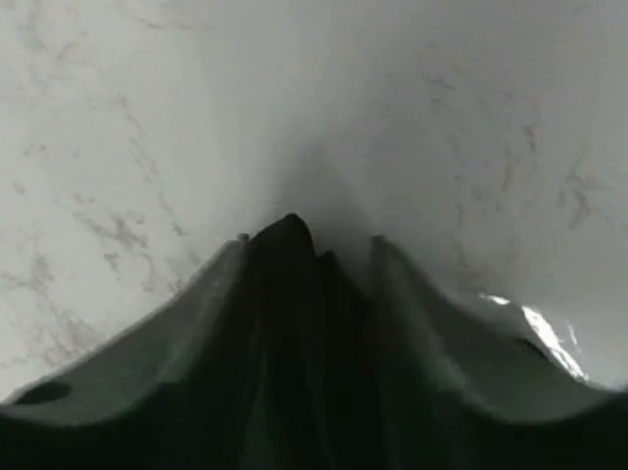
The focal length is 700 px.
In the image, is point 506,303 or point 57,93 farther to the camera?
point 57,93

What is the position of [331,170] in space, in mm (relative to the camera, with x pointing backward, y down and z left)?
(-149, -14, -4)

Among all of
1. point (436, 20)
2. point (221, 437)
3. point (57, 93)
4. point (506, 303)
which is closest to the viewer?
point (221, 437)

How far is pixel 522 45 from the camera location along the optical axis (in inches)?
4.79

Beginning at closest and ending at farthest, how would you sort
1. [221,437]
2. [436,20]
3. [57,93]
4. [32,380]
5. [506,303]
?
[221,437] → [436,20] → [506,303] → [57,93] → [32,380]

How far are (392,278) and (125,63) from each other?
0.085 metres

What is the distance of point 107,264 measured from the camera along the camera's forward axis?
19.1 cm

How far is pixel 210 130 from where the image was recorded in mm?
158

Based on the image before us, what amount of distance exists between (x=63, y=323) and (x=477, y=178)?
135 millimetres

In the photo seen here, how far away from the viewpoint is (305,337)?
0.549 ft

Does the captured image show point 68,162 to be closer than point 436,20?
No

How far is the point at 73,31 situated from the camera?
16.2 centimetres

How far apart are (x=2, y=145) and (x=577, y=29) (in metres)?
0.149

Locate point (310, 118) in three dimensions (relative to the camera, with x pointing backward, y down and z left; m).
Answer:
(-0.146, -0.025, 0.001)

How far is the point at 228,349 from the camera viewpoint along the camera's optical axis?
0.099 metres

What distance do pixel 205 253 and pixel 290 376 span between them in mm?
36

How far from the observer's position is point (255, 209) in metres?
0.162

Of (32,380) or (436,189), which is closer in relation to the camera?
(436,189)

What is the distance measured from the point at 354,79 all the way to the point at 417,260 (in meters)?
0.041

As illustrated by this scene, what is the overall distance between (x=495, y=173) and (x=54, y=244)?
12.6 cm

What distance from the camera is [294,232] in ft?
0.522

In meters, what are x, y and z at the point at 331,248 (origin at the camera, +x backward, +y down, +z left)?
(-0.158, 0.003, -0.004)

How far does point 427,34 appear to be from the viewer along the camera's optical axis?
0.419ft
